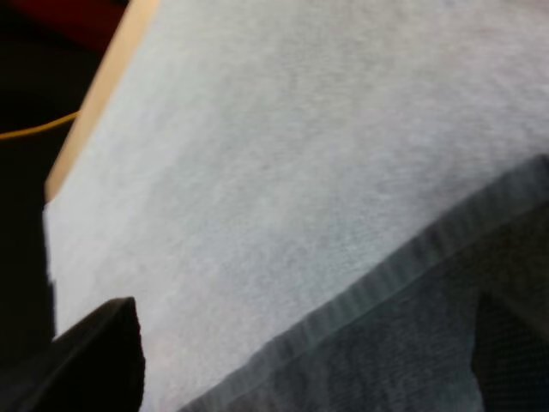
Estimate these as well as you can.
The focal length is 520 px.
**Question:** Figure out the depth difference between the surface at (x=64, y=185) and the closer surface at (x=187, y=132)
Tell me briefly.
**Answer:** Roughly 271 mm farther from the camera.

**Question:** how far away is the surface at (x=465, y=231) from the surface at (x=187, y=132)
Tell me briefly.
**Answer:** About 249 mm apart.

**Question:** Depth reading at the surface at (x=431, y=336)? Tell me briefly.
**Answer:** Around 212 mm.

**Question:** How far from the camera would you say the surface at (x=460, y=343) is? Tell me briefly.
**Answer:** 201 mm.

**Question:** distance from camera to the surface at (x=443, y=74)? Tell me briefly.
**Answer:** The camera is 210 mm from the surface at (x=443, y=74).

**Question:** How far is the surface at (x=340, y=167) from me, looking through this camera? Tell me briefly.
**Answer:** It's roughly 260 mm from the lens.

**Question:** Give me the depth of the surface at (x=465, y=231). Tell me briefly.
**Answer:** That's 202 mm.

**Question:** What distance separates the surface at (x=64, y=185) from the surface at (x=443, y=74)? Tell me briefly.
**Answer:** 569 mm

